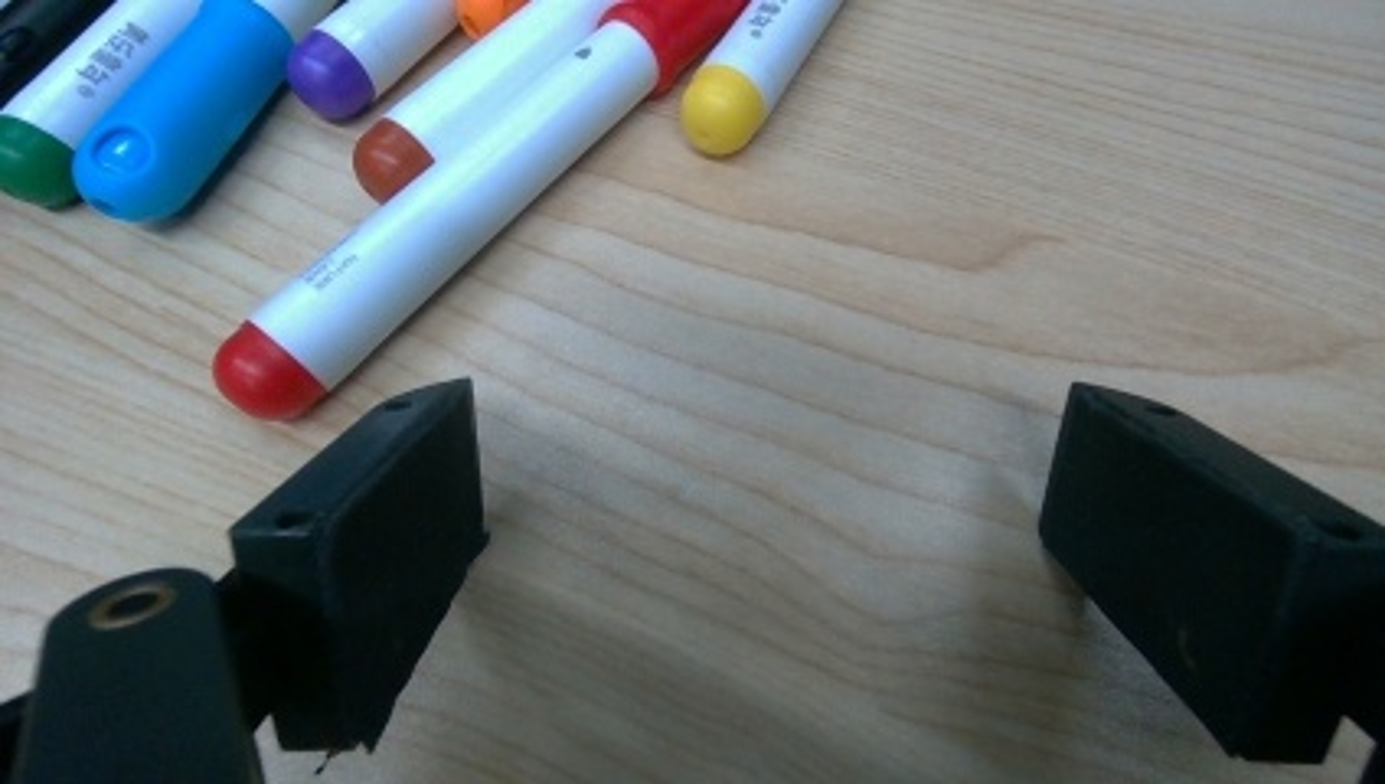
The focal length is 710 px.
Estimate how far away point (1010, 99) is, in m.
0.142
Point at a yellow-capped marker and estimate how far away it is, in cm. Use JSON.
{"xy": [743, 76], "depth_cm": 12.6}
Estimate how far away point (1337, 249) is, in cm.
12.5
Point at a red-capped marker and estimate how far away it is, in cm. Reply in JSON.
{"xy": [295, 351], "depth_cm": 10.2}
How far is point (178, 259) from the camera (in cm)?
12.6
